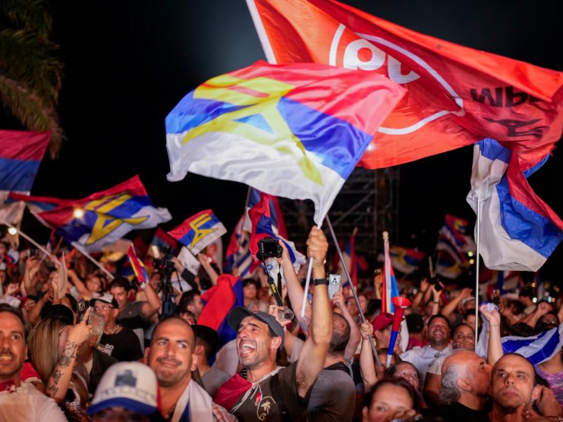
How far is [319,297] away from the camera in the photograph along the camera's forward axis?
4047 millimetres

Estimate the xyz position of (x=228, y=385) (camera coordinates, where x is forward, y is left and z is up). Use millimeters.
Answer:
(4480, 360, -1178)

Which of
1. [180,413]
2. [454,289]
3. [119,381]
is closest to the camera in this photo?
[119,381]

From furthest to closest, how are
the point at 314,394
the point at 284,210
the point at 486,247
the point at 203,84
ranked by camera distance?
the point at 284,210, the point at 486,247, the point at 203,84, the point at 314,394

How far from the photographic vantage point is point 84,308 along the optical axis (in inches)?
192

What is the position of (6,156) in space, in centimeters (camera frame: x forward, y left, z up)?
(1125, 466, 92)

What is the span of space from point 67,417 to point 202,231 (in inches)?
252

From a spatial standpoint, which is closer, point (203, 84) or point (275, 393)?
point (275, 393)

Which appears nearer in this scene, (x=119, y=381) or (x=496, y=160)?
(x=119, y=381)

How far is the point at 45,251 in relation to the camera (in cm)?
892

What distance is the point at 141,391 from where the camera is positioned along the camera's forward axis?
2.97 metres

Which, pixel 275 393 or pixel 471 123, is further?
pixel 471 123

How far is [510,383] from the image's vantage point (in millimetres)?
4176

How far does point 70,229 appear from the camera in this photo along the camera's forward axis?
36.0ft

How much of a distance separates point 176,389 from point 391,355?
269 centimetres

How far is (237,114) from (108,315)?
303cm

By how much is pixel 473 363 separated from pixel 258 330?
1.56 metres

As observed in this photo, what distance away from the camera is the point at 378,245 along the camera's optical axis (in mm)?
25549

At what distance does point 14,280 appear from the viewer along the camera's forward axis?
11404 millimetres

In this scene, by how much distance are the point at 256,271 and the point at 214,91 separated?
8.49m

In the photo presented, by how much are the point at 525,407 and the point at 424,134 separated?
2544 millimetres

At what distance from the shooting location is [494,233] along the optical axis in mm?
6255

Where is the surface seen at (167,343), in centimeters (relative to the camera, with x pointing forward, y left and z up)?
(397, 68, -79)
